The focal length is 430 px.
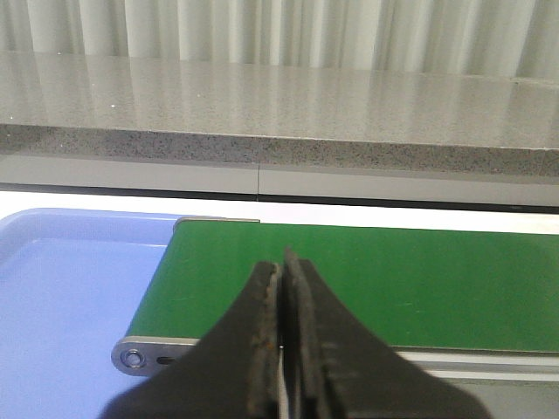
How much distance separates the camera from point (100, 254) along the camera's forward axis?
45.1 cm

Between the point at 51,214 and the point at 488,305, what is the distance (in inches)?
17.05

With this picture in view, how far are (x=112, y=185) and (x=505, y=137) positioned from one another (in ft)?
1.767

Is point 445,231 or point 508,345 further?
point 445,231

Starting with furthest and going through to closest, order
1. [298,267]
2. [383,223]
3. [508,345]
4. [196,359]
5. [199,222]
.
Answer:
1. [383,223]
2. [199,222]
3. [508,345]
4. [298,267]
5. [196,359]

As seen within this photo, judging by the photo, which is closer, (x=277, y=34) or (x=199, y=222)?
(x=199, y=222)

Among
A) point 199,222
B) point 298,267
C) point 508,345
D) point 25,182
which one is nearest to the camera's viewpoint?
point 298,267

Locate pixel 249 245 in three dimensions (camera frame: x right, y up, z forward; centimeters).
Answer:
(-2.6, -4.7, 36.2)

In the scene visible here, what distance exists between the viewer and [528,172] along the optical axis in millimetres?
572

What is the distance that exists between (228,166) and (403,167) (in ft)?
0.764

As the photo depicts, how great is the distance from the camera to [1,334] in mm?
345

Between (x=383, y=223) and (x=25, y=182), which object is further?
(x=25, y=182)

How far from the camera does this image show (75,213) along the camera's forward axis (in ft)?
1.552

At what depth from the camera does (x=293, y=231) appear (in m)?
0.385

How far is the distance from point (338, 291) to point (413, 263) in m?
0.075

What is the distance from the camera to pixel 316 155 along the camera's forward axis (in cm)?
56.2

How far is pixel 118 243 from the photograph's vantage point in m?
0.471

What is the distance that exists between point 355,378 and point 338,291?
256 mm

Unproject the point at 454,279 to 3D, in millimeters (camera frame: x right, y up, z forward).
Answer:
(134, -69, 332)

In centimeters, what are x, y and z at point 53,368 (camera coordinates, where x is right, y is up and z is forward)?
(-16.8, -13.2, 32.0)

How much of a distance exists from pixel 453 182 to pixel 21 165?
58.3 centimetres

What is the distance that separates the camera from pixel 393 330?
0.281 meters

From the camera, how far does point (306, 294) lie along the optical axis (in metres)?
0.099
